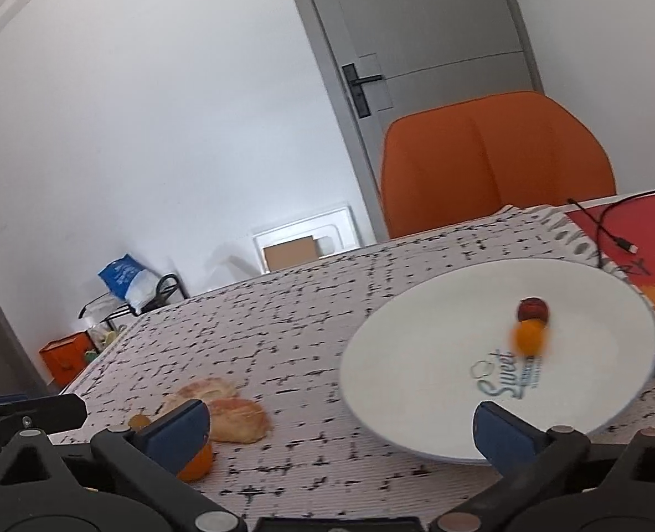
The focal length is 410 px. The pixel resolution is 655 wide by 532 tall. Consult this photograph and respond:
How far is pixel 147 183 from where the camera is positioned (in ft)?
6.26

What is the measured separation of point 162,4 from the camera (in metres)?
1.56

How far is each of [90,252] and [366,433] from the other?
2.30 metres

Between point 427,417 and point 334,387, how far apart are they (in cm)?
9.1

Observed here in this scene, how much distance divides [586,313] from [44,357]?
2.90 metres

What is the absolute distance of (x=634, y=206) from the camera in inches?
17.00

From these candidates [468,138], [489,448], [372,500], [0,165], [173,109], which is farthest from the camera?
[0,165]

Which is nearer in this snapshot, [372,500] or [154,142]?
[372,500]

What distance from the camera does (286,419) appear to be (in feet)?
0.95

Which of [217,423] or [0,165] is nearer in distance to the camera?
[217,423]

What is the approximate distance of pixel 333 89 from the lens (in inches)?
63.96

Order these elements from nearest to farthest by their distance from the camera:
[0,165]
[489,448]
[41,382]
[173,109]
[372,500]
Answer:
[489,448] < [372,500] < [173,109] < [0,165] < [41,382]

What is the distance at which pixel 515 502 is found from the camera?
5.6 cm

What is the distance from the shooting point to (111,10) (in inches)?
62.27

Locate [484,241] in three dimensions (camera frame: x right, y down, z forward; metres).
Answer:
(0.181, -0.031, 0.454)

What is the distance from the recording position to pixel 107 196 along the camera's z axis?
195.4cm

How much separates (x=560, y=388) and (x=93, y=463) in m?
0.24

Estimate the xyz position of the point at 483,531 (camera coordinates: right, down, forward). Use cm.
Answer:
(2.4, 4.0, 5.0)

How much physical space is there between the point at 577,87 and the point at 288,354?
1402mm

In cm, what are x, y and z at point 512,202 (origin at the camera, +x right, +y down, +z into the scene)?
(37.1, -13.5, 77.3)

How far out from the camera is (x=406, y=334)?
30.5cm

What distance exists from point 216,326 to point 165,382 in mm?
119

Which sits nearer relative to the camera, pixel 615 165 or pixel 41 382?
pixel 615 165
